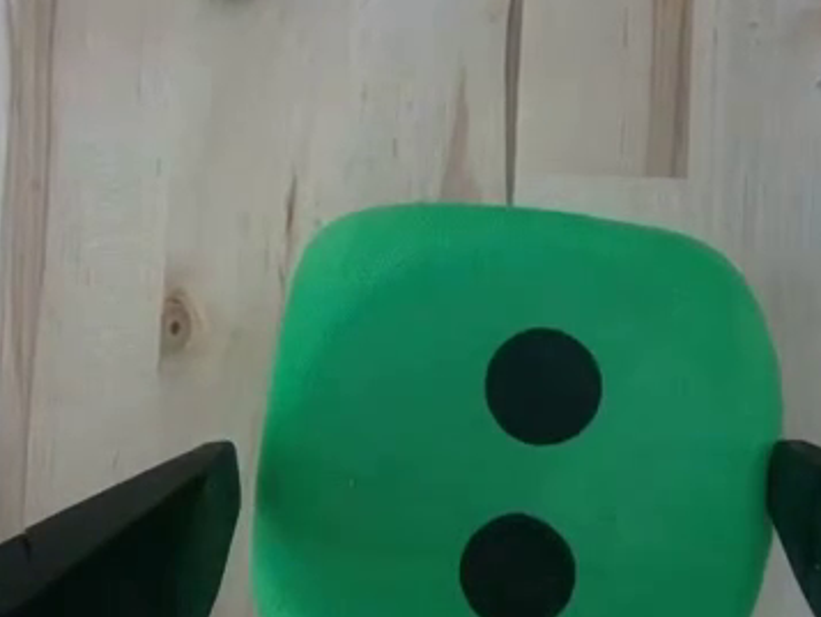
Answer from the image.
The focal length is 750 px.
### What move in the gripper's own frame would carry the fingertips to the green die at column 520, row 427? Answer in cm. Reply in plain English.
0.2 cm right, 0.7 cm up and 0.0 cm back from the fingertips.

